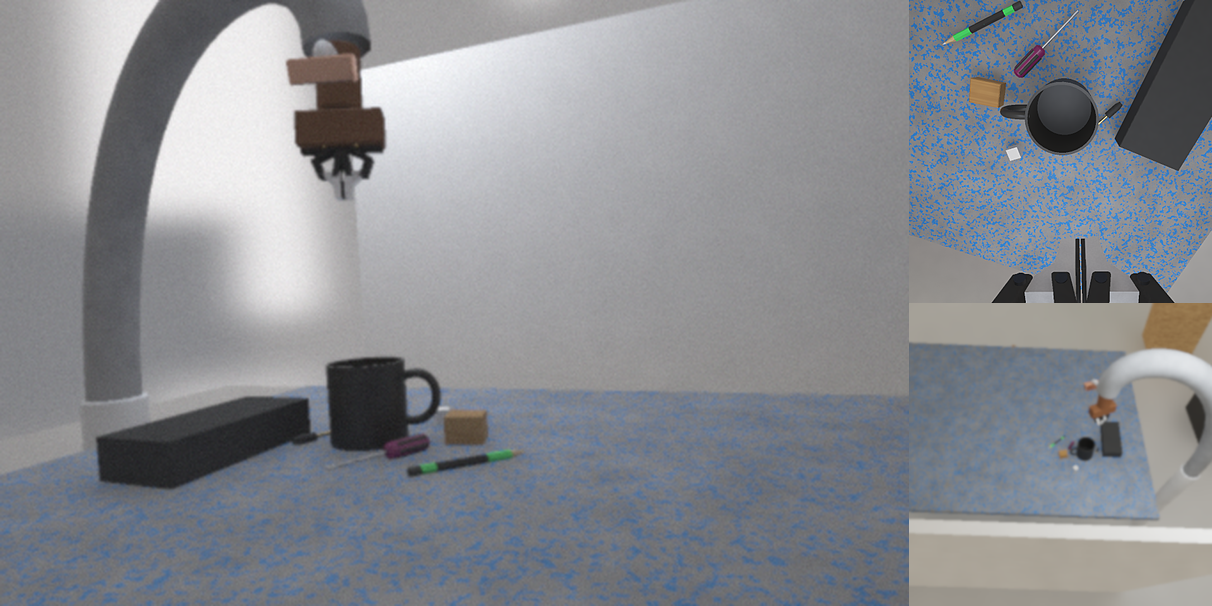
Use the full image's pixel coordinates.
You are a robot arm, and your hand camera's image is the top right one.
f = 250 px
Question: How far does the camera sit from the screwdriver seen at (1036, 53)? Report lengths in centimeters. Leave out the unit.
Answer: 31.5

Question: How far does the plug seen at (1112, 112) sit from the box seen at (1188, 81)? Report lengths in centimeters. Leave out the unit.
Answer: 10.0

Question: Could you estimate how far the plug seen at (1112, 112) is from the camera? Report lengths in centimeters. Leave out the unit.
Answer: 34.0

